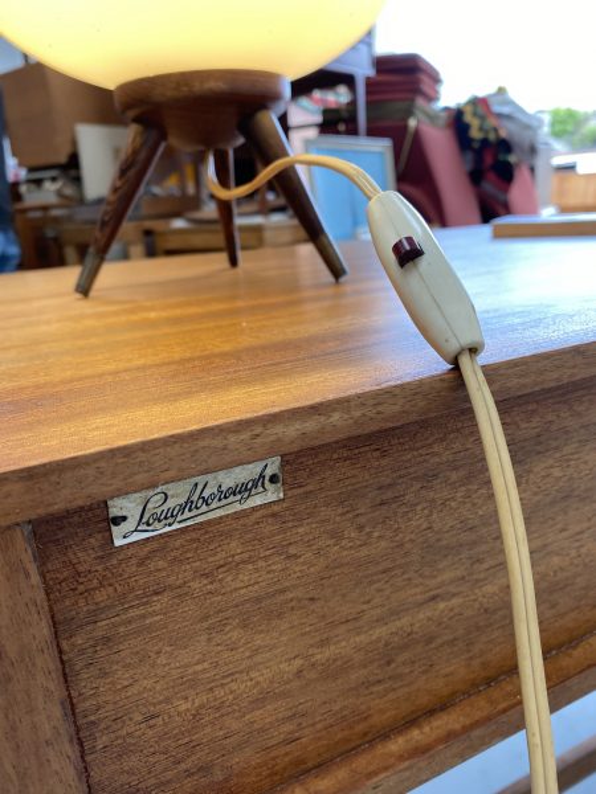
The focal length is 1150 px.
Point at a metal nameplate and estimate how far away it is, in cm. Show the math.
Location: (194, 500)
Edge pixels: (110, 524), (281, 475)
Size in the image = √((281 − 110)² + (524 − 475)²) = 178 px
True size ≈ 5.5 cm
Distance = focal length × true size ÷ size in the image = 1150 × 5.5 ÷ 178 = 35.5 cm
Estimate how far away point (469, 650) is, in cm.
42.6
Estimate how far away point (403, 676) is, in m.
0.411
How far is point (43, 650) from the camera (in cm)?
34.1
